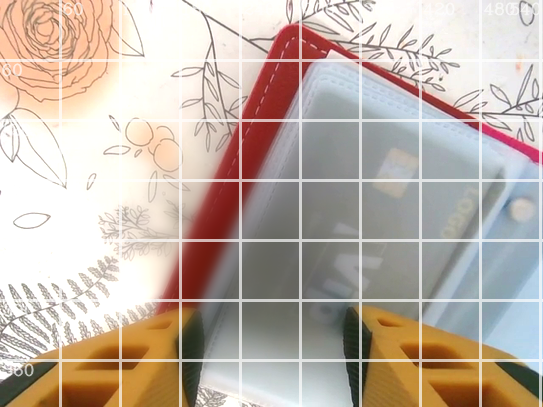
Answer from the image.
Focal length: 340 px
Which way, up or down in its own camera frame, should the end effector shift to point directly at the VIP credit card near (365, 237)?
up

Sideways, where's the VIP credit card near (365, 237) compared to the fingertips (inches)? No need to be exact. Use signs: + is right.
1

